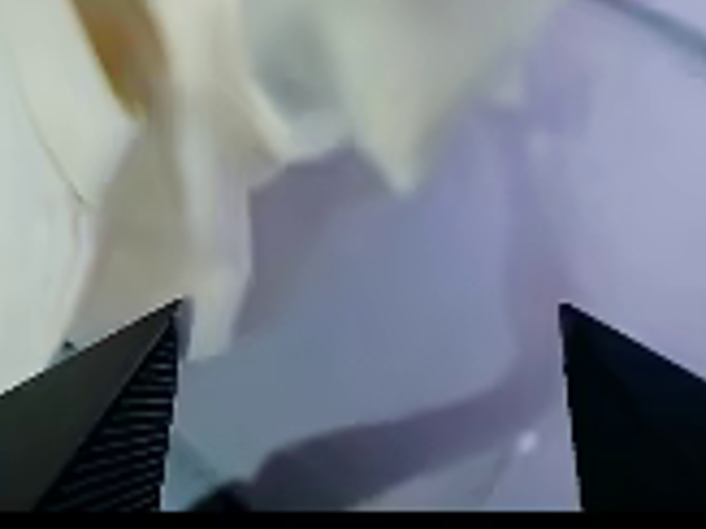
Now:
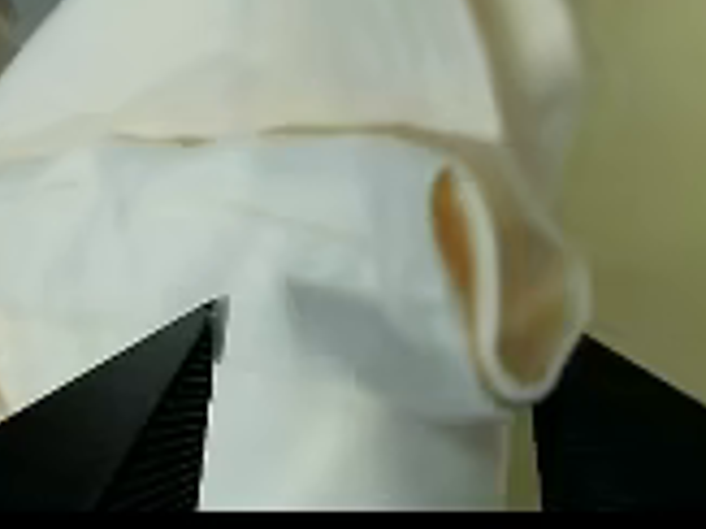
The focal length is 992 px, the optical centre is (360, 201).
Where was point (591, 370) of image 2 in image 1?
on the gripper
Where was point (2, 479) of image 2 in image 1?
on the gripper
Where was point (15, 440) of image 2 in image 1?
on the gripper
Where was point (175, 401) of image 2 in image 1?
on the gripper
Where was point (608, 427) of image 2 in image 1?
on the gripper
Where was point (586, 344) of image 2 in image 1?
on the gripper
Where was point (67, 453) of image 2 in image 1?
on the gripper
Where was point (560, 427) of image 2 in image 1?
on the gripper
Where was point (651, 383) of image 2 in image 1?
on the gripper
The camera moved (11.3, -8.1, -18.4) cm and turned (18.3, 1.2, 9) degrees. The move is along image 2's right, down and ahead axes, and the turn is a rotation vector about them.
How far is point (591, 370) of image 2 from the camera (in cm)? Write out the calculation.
Match in image 1: it moves with the camera, so can't triangulate
Depth ≈ 13.9 cm
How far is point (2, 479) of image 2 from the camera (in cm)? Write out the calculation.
Match in image 1: it moves with the camera, so can't triangulate
Depth ≈ 10.5 cm
